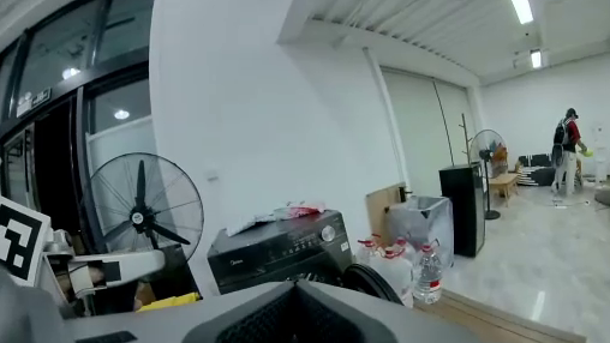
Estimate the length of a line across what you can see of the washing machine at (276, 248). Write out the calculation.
Physical size ≈ 59.1 cm
Opposite edges: (207, 254), (349, 242)
Apparent size = √((349 - 207)² + (254 - 242)²) = 143 px
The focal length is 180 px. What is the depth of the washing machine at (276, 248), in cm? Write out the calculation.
Distance = focal length × physical size / apparent size = 180 × 59.1 / 143 = 74.4 cm
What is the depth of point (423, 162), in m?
2.30
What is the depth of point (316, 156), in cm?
155.3
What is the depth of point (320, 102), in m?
1.57
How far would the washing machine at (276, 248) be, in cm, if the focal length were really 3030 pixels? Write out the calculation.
Distance = focal length × physical size / apparent size = 3030 × 59.1 / 143 = 1252.3 cm
